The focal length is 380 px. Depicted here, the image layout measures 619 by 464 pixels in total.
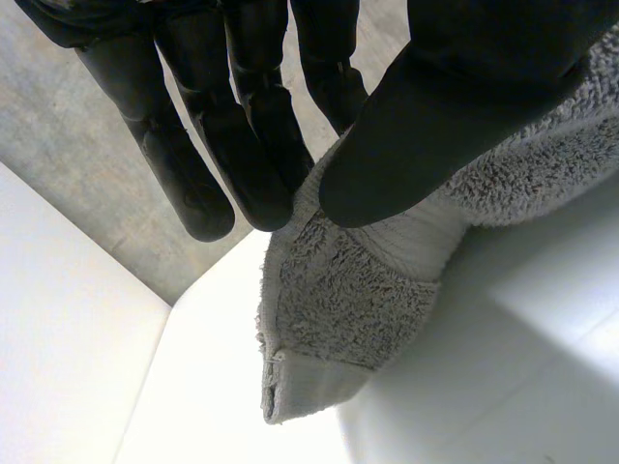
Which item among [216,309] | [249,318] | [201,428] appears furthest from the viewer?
[216,309]

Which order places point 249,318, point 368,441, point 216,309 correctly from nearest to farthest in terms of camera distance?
point 368,441
point 249,318
point 216,309

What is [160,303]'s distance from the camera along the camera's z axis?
65.0cm

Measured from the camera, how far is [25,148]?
0.57 m

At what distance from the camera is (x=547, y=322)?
159 millimetres

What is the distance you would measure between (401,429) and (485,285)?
0.274 ft

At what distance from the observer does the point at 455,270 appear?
8.61 inches

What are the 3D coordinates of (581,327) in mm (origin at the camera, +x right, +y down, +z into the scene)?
(106, 36, 147)

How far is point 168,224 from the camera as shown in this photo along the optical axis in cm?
64.8

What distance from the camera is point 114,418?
40.7 centimetres

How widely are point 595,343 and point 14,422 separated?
0.43 meters

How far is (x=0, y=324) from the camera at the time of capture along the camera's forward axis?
0.38 m

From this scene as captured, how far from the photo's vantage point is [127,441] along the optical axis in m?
0.38

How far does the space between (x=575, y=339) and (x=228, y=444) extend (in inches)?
8.54

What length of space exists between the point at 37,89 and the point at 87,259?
262mm

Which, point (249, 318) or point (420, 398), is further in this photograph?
point (249, 318)

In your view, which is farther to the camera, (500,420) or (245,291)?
(245,291)

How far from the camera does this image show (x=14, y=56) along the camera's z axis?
1.763 feet

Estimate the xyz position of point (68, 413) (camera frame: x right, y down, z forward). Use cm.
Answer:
(-23.9, 17.6, 37.0)

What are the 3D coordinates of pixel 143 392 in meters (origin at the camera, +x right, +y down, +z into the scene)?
(-0.200, 0.189, 0.452)

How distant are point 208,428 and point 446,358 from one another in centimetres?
20.0

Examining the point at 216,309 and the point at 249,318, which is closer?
the point at 249,318

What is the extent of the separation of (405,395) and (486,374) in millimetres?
40
